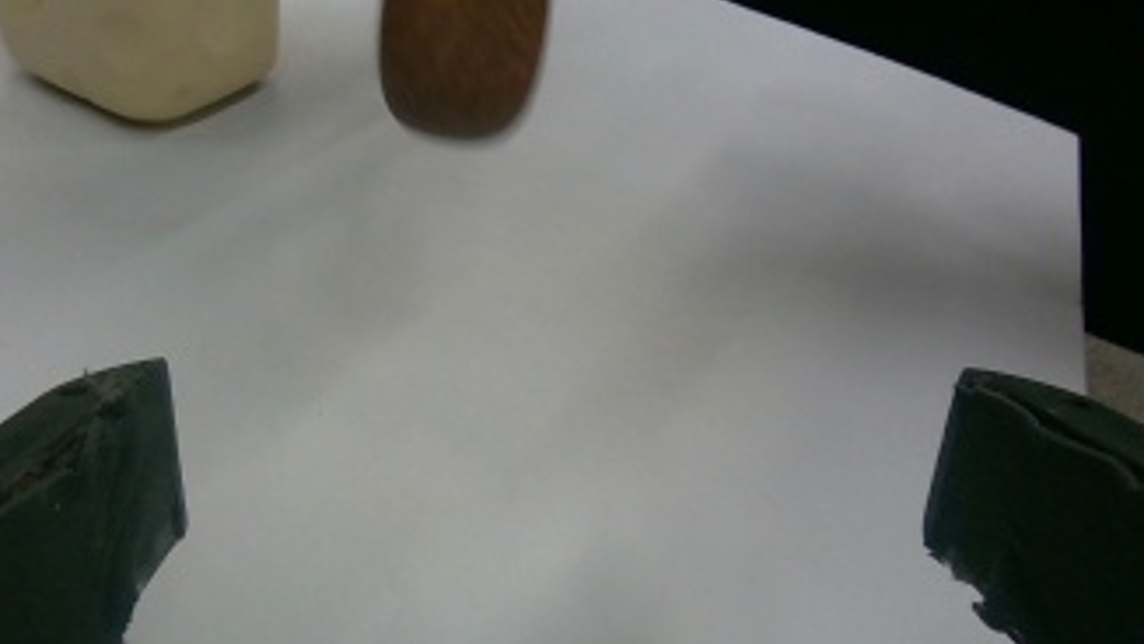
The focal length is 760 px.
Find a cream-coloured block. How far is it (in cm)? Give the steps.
Position in the image: (134, 22)
Opposite edges: (1, 33), (274, 33)
Span in pixels = 274 - 1 = 273 px
True span ≈ 9.6 cm
Depth = focal length × true span / span in pixels = 760 × 9.6 / 273 = 26.7 cm
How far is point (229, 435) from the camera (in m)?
0.191
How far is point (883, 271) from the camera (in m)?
0.300
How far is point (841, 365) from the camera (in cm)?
25.3
